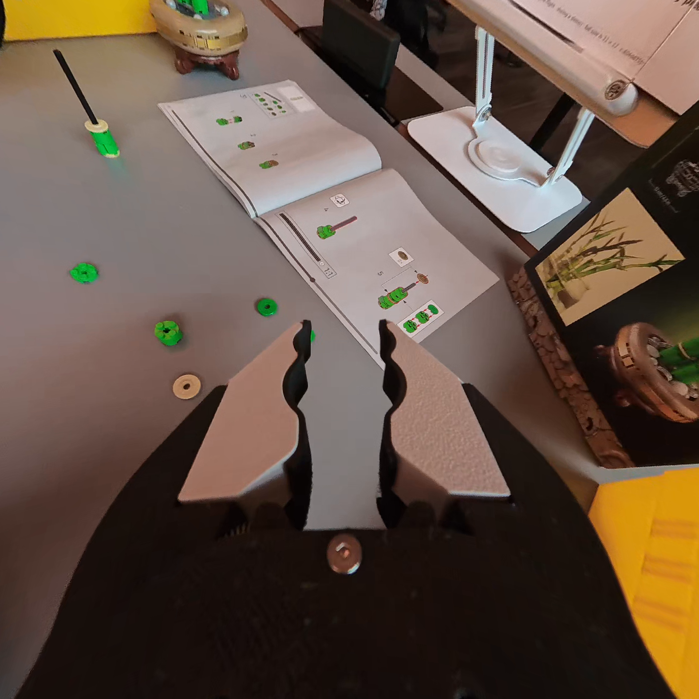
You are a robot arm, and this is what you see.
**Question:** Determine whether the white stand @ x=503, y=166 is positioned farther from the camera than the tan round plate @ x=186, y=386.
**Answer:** Yes

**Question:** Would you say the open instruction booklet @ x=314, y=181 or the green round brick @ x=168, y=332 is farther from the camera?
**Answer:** open instruction booklet

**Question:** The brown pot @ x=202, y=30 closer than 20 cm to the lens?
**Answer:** No

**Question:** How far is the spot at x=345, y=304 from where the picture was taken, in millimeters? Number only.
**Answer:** 264

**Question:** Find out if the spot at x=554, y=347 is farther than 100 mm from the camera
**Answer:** Yes

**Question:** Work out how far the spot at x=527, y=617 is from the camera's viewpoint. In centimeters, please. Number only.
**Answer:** 4.3

